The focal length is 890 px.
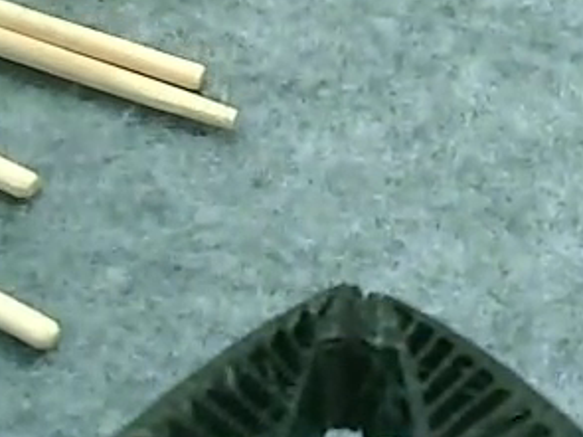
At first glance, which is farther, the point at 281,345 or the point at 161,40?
the point at 161,40

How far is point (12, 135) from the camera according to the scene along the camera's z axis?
18.4cm

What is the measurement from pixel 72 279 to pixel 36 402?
0.022 metres

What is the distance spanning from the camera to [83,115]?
18.5cm

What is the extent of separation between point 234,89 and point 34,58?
0.039 metres

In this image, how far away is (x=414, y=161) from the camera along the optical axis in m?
0.186

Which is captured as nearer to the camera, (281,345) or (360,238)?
(281,345)

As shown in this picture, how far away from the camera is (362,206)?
0.600 feet

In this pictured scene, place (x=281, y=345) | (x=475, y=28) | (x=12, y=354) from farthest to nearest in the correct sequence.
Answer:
(x=475, y=28)
(x=12, y=354)
(x=281, y=345)

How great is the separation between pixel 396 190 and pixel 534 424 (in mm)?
91

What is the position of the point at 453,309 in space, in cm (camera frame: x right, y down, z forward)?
(3.2, 1.8, 17.8)

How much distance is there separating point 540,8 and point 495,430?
0.127 metres

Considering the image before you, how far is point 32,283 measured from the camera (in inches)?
6.94

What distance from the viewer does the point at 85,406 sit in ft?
0.562

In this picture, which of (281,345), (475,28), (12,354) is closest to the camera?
(281,345)

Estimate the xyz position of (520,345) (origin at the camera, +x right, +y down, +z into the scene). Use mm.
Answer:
(46, 26, 177)

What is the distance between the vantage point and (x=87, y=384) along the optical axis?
172 mm

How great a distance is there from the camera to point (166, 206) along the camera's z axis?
18.1 centimetres

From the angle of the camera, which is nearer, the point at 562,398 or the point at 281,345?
the point at 281,345

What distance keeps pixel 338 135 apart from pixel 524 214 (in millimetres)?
43

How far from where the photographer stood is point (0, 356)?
17.3 centimetres

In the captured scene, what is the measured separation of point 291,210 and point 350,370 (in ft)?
0.218

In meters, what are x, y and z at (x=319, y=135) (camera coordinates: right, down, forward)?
(0.006, -0.017, 0.186)
